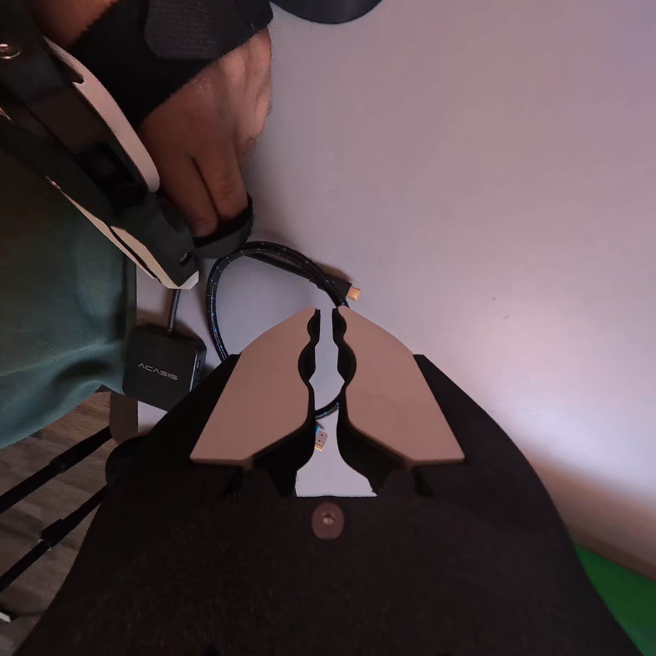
**Question:** What is the distance between the camera and point (364, 420) (cm)?
**Answer:** Around 7.3 centimetres.

**Question:** Tell me which of point (462, 69) and point (564, 495) is more distant from the lens.
**Answer:** Point (564, 495).

**Question:** Who's farther from the camera here, point (25, 448) or point (284, 449)?
**Answer:** Point (25, 448).

**Question:** What is the distance between point (284, 449) and point (564, 495), measured point to point (cm)?
**Answer:** Around 23.9 centimetres.

